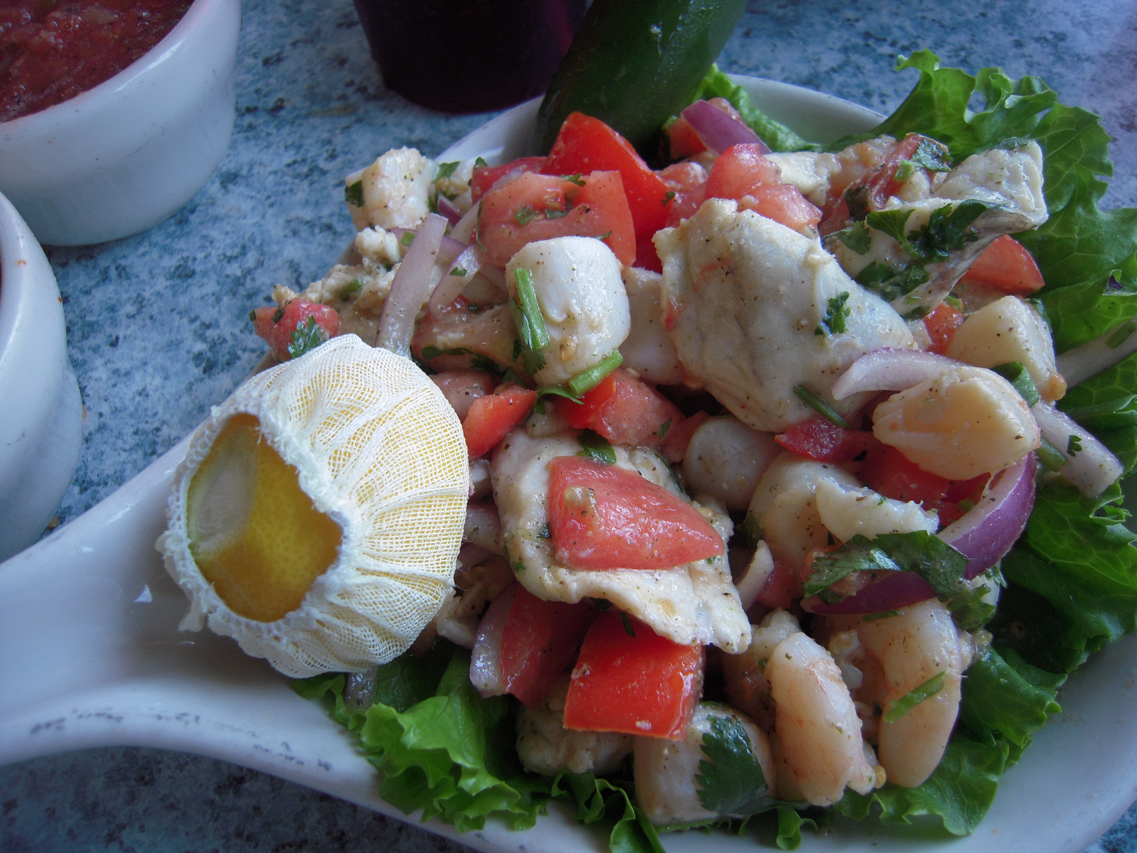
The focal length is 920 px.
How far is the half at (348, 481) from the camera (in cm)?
16.9
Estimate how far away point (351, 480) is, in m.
0.15
